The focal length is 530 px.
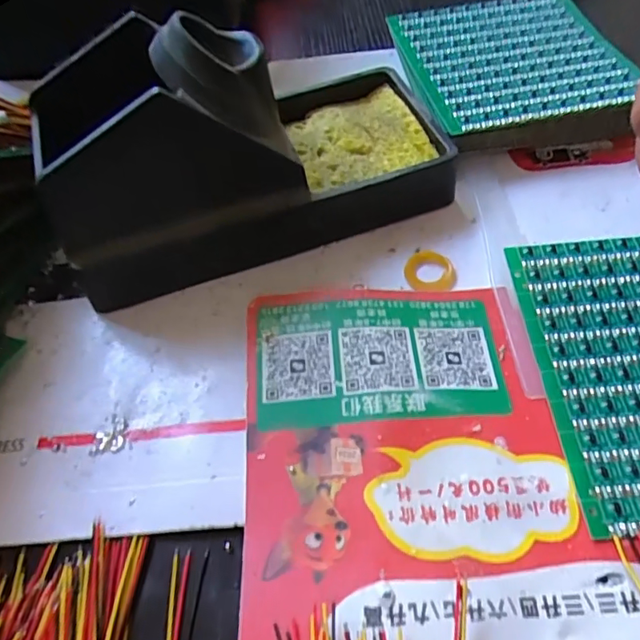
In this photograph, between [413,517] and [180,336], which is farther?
[180,336]

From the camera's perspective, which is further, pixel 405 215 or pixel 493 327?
pixel 405 215

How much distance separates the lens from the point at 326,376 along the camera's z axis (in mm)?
174

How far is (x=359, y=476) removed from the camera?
157mm

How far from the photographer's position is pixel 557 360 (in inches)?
6.82

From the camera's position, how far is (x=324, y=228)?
20.9cm

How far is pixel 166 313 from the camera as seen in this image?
0.664ft

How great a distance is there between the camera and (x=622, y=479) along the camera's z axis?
0.497 ft

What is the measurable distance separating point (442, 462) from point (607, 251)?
10.2 cm

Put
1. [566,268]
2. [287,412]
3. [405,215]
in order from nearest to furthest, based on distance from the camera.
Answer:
[287,412], [566,268], [405,215]

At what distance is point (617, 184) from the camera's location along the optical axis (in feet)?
0.736

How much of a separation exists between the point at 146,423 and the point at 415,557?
0.308 feet

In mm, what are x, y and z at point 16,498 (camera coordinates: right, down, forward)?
(-94, 55, 166)

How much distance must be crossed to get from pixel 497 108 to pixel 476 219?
5.0cm

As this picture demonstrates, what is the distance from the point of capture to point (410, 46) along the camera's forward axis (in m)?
0.256

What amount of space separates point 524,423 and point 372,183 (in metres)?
0.101

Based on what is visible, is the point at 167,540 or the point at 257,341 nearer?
the point at 167,540

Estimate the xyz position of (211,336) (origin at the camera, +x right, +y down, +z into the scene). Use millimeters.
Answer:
(-39, 6, 194)

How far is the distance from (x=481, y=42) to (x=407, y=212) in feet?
0.351

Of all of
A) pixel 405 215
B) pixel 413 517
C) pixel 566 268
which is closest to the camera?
pixel 413 517

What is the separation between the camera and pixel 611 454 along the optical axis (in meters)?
0.156

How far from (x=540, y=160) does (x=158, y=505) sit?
208 millimetres

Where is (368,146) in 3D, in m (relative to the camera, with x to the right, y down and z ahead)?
(0.020, -0.073, 0.222)
